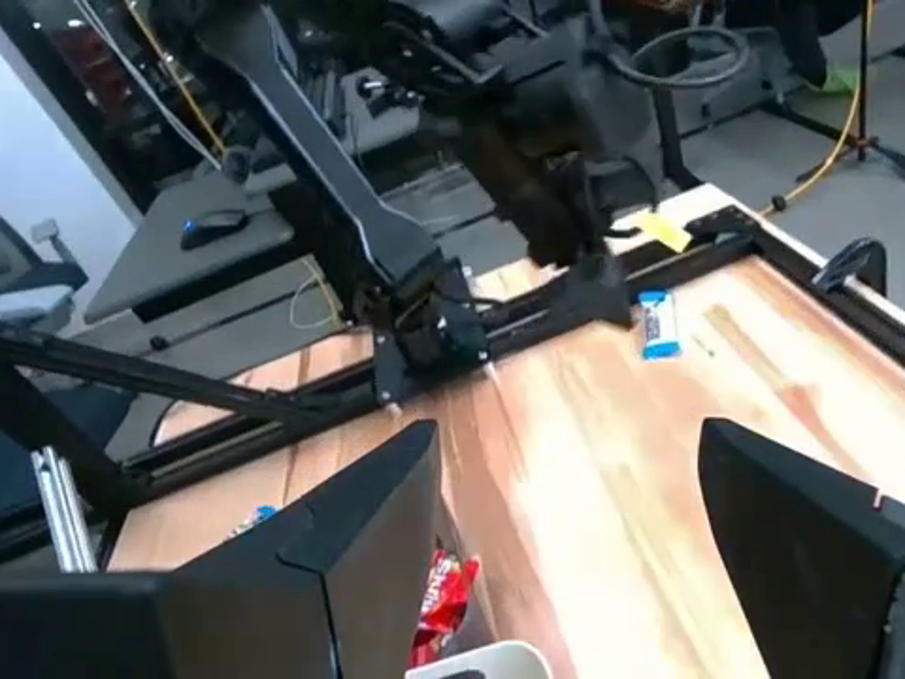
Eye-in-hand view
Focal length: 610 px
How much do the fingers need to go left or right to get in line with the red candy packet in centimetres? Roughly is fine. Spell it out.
left five centimetres
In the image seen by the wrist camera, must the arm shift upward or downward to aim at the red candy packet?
down
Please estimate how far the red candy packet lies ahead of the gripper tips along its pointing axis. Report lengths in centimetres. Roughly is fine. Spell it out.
twenty-two centimetres
